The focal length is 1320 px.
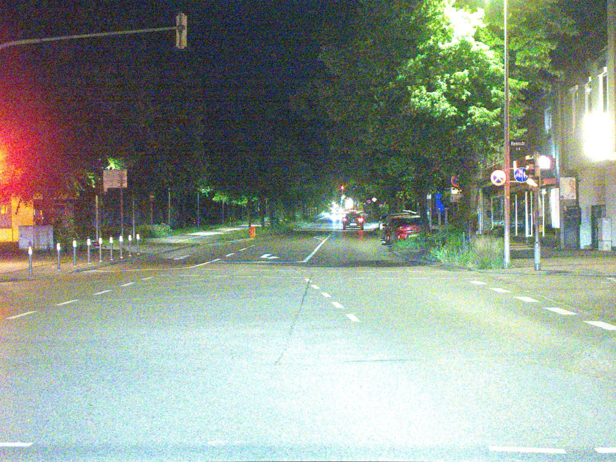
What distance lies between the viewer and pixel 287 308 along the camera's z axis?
21705mm

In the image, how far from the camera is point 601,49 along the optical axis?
48247mm

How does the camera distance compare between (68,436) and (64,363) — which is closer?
(68,436)

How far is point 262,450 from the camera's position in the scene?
27.7 feet

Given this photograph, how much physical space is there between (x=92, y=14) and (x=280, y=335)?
1741 inches

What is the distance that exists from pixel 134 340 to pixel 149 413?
5.72 metres

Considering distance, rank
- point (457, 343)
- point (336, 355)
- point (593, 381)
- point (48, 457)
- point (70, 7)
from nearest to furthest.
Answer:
point (48, 457) < point (593, 381) < point (336, 355) < point (457, 343) < point (70, 7)

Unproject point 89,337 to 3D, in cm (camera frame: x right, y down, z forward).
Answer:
(-265, 128, 1602)

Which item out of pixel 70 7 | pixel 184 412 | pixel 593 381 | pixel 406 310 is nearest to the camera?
pixel 184 412

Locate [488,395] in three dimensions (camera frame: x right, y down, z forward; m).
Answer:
(1.54, 1.40, 11.23)

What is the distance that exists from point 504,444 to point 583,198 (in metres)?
43.5

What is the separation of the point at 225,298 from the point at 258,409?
1358cm

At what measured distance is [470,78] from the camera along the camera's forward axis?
127ft

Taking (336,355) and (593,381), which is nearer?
(593,381)

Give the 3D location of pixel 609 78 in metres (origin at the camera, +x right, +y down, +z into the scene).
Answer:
(10.16, -5.11, 44.47)

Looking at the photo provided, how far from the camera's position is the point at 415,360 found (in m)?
13.8

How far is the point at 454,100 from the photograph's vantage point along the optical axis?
127ft

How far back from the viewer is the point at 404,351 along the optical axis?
577 inches

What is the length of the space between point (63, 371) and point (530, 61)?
29.6 meters

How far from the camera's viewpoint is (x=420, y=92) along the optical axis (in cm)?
3936

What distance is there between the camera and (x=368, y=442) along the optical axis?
8.72 m

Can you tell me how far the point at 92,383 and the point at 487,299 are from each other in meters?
13.6

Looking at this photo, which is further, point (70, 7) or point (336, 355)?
point (70, 7)
